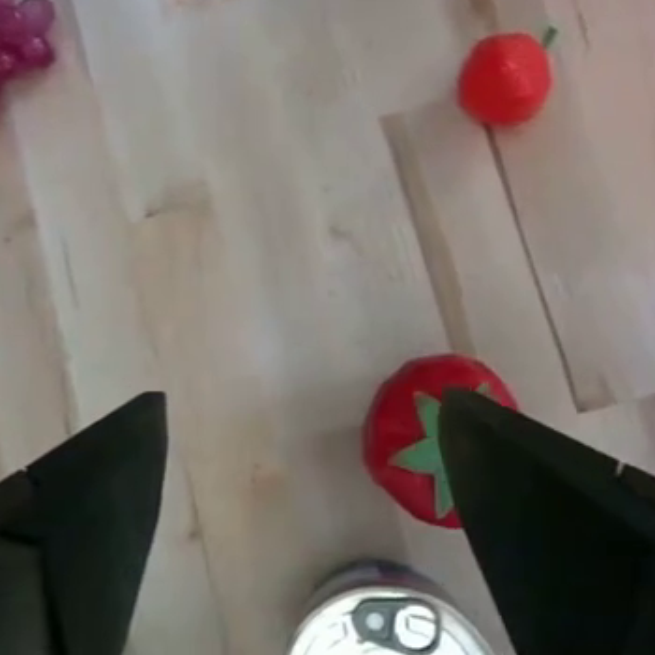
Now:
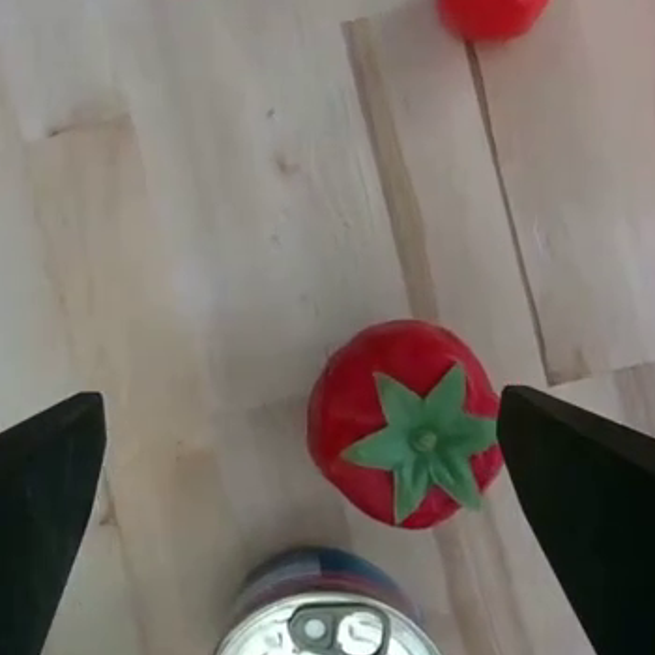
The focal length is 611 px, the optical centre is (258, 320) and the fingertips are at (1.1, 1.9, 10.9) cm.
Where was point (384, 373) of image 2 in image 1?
[423, 392]
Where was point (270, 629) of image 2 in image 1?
[336, 621]
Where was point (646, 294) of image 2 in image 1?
out of view
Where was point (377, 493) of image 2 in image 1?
[420, 494]
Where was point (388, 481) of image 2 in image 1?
[429, 484]
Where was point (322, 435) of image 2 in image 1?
[373, 449]
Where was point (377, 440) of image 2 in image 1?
[418, 449]
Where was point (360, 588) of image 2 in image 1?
[413, 586]
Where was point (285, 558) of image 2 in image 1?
[348, 567]
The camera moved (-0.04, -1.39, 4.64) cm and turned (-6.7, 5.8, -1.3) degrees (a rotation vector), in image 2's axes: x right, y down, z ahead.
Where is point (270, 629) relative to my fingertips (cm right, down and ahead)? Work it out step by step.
Same point in image 1: (336, 621)
Lens distortion: small
Corrected for the turn = (336, 621) rotated by (6.7, -5.8, 1.3) degrees = (266, 536)
Shift in y = 536 - 629 = -93 px
Pixels from centre = 536 - 320 = 216 px
Depth = (focal length * move down - pixels from centre * move ahead) / shift = (611 * (-1.39) - 216 * 4.64) / (-93) = (-849.29 - 1002.24) / (-93) = -1851.53 / (-93) = 19.9 cm
Right of the camera = (x - centre x) * depth / focal length = (270 - 258) * 19.9 / 611 = 0.4 cm
Down from the camera = (y - centre y) * depth / focal length = (629 - 320) * 19.9 / 611 = 10.1 cm
From the fingertips = (right, down, depth) - fingertips = (0.4, 10.1, 19.9) - (1.1, 1.9, 10.9) = (-0.7, 8.2, 9.0) cm
Between the fingers? no
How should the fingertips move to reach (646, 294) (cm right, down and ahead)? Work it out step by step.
Same point in image 1: out of view, so can't triangulate
Depth ~ 23.0 cm
Right of the camera ~ 14.8 cm
Down from the camera ~ -1.0 cm
From the fingertips = (right, down, depth) - fingertips = (14.8, -1.0, 23.0) - (1.1, 1.9, 10.9) = (13.7, -2.9, 12.1) cm
Between the fingers? no
